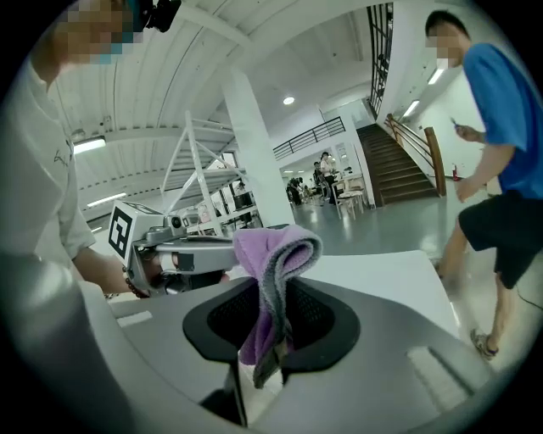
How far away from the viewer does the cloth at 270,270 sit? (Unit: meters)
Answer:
It's roughly 0.081 m from the lens.
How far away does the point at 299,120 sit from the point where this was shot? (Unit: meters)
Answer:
Depth: 5.948 m.
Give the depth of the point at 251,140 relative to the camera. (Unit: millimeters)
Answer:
1120 mm, roughly.
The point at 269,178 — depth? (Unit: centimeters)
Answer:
Somewhere near 118.8 cm.
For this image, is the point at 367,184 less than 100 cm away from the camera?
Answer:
no
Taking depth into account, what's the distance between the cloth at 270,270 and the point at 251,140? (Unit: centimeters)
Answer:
Approximately 129.1 cm.
